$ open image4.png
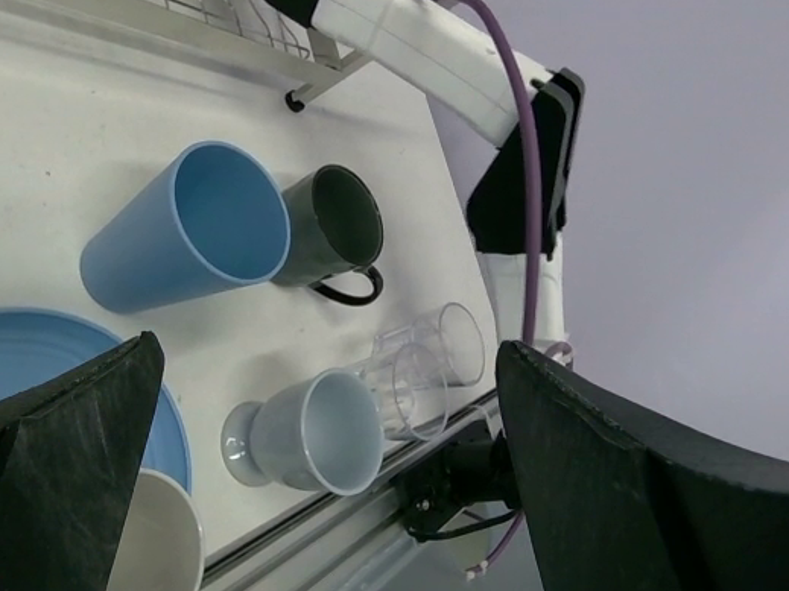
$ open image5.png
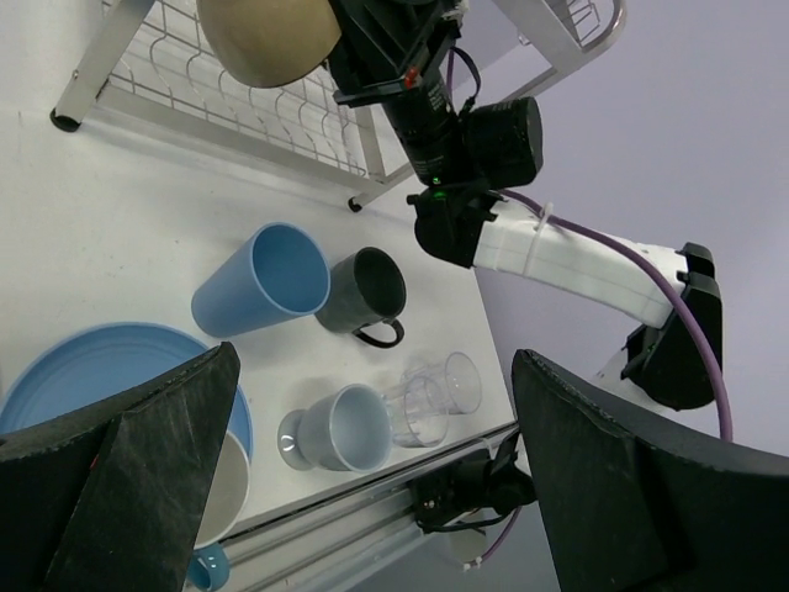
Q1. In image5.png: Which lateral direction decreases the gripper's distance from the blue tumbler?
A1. left

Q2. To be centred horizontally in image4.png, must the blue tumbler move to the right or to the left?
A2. right

